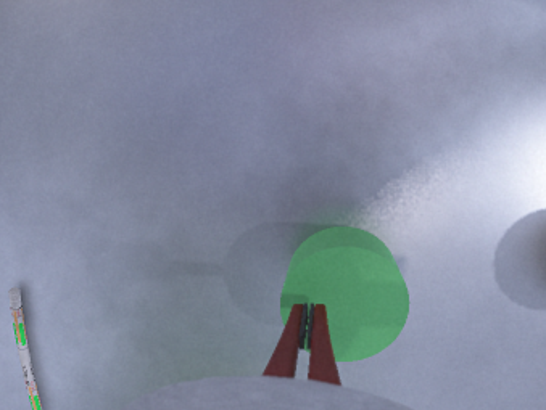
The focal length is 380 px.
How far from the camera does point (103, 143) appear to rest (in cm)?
18.4

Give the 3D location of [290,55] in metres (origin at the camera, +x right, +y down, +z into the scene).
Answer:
(0.006, -0.068, 0.163)

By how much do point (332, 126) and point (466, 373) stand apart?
0.16 metres

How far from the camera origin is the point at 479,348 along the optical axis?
0.18 metres

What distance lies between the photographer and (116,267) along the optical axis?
0.647ft

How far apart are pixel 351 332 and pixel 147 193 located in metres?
0.12

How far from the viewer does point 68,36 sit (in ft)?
0.57

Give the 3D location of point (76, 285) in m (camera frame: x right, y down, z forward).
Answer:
(-0.119, 0.043, 0.204)

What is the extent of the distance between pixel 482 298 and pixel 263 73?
0.16 metres

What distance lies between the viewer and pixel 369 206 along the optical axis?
0.17 m

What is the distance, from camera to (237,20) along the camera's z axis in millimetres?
163

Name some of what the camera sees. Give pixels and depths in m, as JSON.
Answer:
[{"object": "pen", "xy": [24, 351], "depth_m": 0.217}, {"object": "cap", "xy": [348, 290], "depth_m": 0.148}]

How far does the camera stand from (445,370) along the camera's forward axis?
0.599 ft

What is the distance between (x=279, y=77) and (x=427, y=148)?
0.07 meters

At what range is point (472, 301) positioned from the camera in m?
0.17
